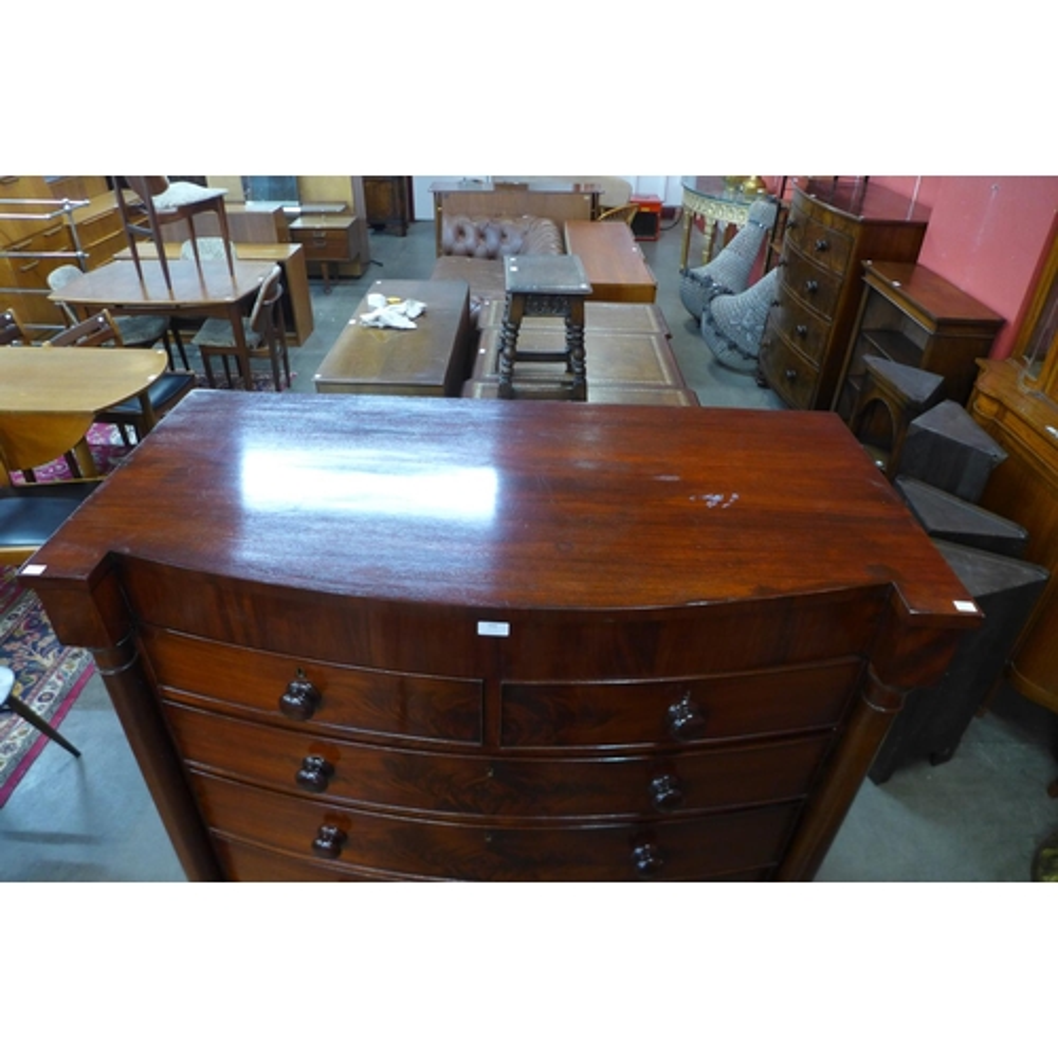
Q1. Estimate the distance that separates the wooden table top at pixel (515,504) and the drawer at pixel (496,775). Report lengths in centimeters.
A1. approx. 43 cm

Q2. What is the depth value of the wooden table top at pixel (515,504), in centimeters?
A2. approx. 137 cm

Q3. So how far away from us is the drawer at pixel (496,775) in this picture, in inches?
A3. approx. 56 in

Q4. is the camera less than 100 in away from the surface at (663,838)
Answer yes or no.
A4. yes

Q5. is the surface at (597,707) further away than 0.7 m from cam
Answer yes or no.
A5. yes

